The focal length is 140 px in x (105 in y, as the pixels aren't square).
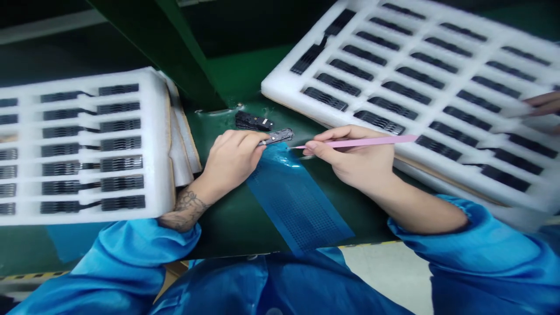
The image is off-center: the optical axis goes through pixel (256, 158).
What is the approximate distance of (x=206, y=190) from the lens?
0.645ft

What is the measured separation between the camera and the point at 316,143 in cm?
17.6

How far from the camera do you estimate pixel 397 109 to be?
0.638ft

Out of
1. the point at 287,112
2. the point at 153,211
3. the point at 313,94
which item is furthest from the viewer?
the point at 287,112

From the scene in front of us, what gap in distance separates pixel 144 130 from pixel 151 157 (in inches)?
1.81

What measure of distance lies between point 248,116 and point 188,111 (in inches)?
4.90

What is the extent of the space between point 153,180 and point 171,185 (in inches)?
1.20

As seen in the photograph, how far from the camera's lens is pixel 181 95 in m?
0.268

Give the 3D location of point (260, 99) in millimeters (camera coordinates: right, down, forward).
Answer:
(8, -148, 262)

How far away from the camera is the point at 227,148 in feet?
0.628

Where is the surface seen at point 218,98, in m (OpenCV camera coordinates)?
(-0.073, -0.149, 0.262)

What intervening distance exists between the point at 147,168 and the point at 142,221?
3.57 inches

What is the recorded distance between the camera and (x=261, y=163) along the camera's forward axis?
255 millimetres

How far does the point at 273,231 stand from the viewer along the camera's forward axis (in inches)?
9.50

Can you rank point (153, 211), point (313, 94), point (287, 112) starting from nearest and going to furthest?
1. point (153, 211)
2. point (313, 94)
3. point (287, 112)

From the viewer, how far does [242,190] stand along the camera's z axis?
0.253 m

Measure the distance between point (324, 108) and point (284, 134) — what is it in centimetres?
7.5

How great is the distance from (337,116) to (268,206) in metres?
0.220

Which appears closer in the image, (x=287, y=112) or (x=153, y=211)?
(x=153, y=211)

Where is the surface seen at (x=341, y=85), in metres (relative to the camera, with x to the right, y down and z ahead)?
(0.124, -0.140, 0.201)

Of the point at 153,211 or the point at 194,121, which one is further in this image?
the point at 194,121

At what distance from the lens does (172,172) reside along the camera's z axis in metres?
0.199

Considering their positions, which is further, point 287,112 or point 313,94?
point 287,112
